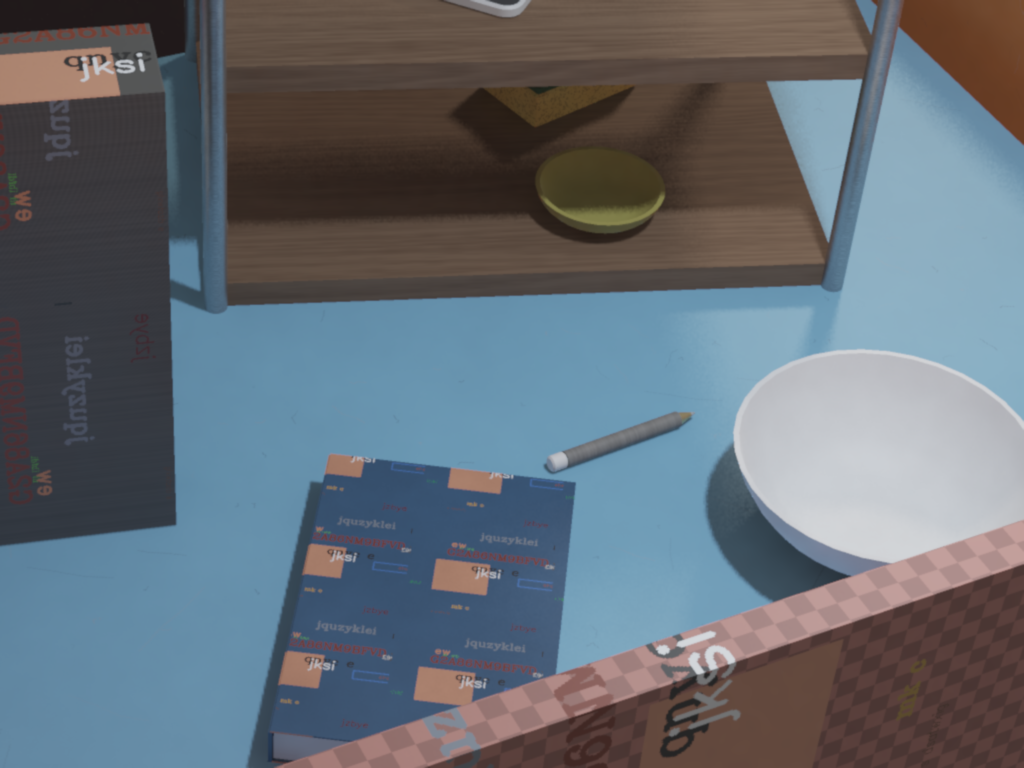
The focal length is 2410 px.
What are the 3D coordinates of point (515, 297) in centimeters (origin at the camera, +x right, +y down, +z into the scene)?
(0.2, -5.3, 146.2)

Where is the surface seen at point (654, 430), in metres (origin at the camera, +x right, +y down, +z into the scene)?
(0.081, 0.027, 1.372)

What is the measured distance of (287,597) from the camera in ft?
4.146

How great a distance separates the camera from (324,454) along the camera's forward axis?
134.7 centimetres

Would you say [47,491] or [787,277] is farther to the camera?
[787,277]

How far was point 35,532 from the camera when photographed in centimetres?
127.5

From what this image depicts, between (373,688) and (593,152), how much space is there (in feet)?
1.508

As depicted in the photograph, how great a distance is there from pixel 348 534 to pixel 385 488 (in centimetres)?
4.0

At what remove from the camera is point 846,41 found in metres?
1.388

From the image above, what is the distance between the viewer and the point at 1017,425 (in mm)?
1329

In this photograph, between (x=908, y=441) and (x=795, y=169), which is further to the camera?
(x=795, y=169)

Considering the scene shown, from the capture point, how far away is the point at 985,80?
5.632 ft

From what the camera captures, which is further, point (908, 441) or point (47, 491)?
point (908, 441)

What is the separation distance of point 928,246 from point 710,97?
0.605ft

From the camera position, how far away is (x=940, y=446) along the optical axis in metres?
1.362

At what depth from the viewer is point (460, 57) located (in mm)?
1347

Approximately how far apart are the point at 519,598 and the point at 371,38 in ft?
1.100

